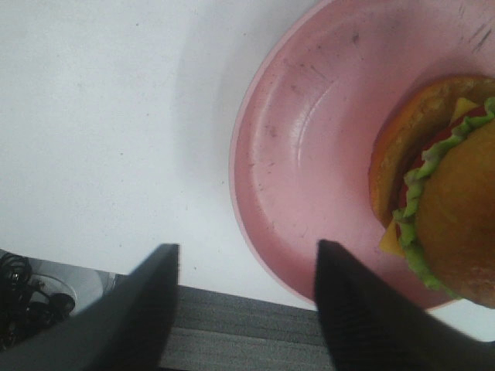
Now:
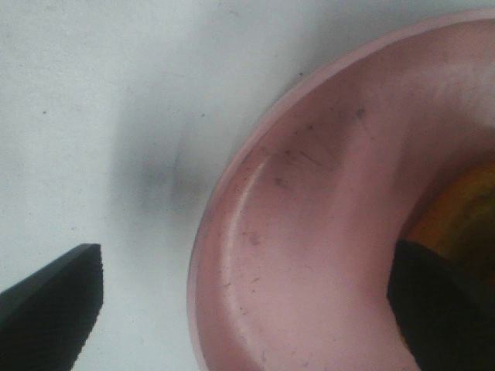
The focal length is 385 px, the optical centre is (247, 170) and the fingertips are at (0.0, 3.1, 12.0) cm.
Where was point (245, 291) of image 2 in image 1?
[264, 172]
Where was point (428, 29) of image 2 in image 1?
out of view
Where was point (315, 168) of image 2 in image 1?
[320, 79]
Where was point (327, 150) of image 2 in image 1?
[330, 66]
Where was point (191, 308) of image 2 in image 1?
[231, 178]
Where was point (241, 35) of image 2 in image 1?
out of view
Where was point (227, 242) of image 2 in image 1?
[254, 131]
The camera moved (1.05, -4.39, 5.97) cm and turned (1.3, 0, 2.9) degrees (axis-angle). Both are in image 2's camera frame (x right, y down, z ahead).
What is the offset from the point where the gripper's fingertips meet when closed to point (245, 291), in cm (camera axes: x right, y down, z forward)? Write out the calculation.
Same point in image 1: (264, 172)
Lens distortion: small
Corrected for the turn = (264, 172) rotated by (-1.3, 0, -2.9) degrees = (264, 180)
Disparity in y = 180 - 291 = -111 px
Pixels from centre = 180 - 170 = 10 px
Depth = (focal length * move down - pixels from centre * move ahead) / disparity = (385 * (-4.39) - 10 * 5.97) / (-111) = (-1690.15 - 59.7) / (-111) = -1749.85 / (-111) = 15.8 cm
Right of the camera = (x - centre x) * depth / focal length = (245 - 247) * 15.8 / 385 = -0.1 cm
Down from the camera = (y - centre y) * depth / focal length = (291 - 170) * 15.8 / 385 = 5.0 cm
Offset = (right, down, depth) - fingertips = (-0.1, 5.0, 15.8) - (0.0, 3.1, 12.0) = (-0.1, 1.9, 3.8) cm
Between the fingers? no
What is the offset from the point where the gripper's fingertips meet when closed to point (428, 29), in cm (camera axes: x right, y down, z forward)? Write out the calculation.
Same point in image 1: out of view, so can't triangulate
Depth ~ 12.5 cm
Right of the camera = (x - centre x) * depth / focal length = (428 - 247) * 12.5 / 385 = 5.9 cm
Down from the camera = (y - centre y) * depth / focal length = (29 - 170) * 12.5 / 385 = -4.6 cm
Offset = (right, down, depth) - fingertips = (5.9, -4.6, 12.5) - (0.0, 3.1, 12.0) = (5.9, -7.7, 0.5) cm
Between the fingers? no
